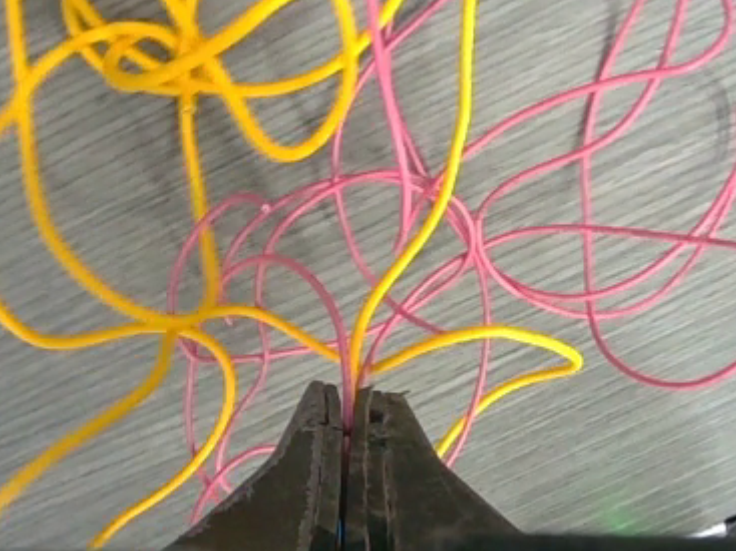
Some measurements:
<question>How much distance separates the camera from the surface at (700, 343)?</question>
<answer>21.6cm</answer>
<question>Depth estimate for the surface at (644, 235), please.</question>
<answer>18.7cm</answer>
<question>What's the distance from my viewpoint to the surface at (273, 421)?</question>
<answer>19.9cm</answer>
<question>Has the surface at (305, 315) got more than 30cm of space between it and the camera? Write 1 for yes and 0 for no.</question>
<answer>0</answer>
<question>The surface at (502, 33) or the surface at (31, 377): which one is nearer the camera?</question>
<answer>the surface at (502, 33)</answer>
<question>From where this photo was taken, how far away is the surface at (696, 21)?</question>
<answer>15.6cm</answer>
